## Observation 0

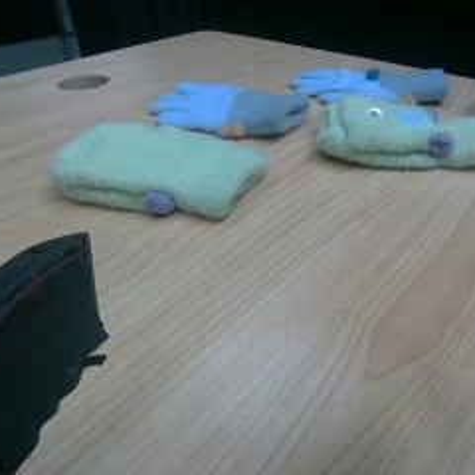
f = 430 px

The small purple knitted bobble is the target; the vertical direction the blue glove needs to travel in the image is down.
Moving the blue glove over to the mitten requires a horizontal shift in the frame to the left.
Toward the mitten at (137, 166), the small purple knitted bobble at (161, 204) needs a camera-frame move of 1.5 cm left, 2.1 cm up and 1.0 cm forward.
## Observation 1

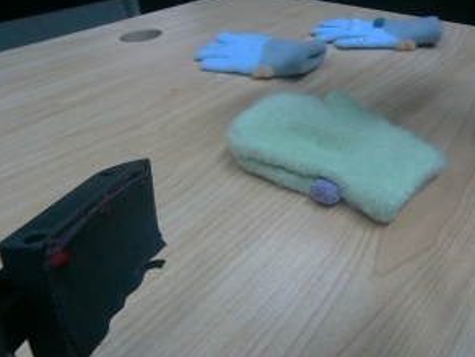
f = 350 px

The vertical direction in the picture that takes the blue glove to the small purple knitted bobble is down.
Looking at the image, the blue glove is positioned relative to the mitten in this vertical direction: up.
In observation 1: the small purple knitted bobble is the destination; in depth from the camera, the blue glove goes closer
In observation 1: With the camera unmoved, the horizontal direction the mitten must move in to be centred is left.
